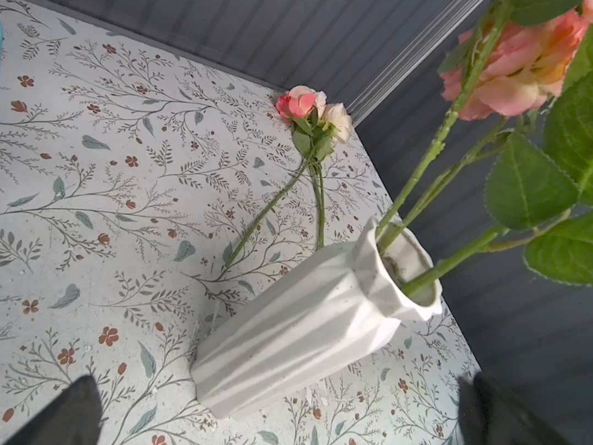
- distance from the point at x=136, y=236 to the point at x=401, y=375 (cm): 42.6
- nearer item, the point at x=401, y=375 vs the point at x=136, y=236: point at x=136, y=236
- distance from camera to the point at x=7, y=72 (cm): 39.4
